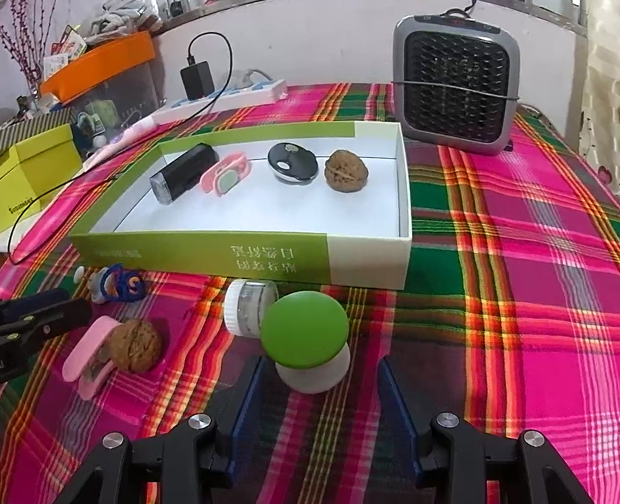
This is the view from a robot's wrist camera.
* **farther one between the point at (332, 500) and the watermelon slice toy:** not in frame
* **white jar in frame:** Y
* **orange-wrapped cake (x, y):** not found
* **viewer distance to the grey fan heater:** 21 centimeters
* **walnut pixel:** (345, 170)
